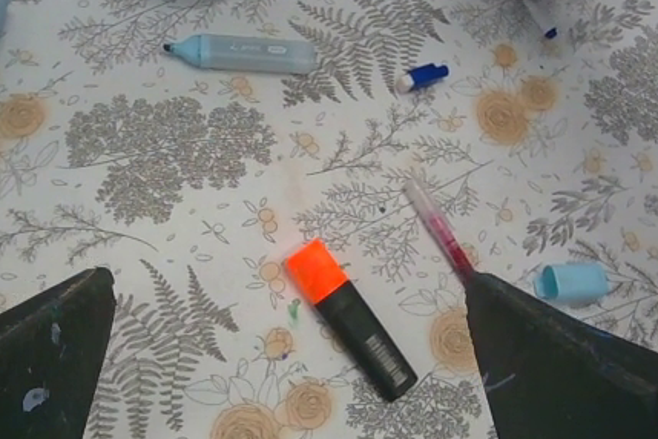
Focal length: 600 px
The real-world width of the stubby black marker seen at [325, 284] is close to 2.5 cm.
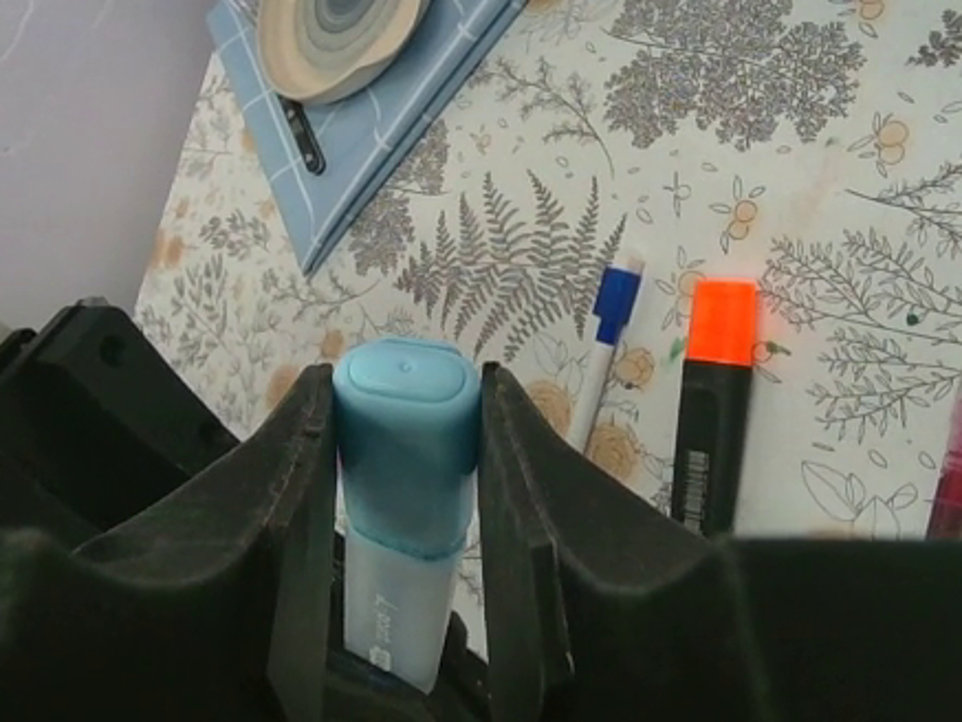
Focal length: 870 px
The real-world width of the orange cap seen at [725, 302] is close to 2.4 cm.
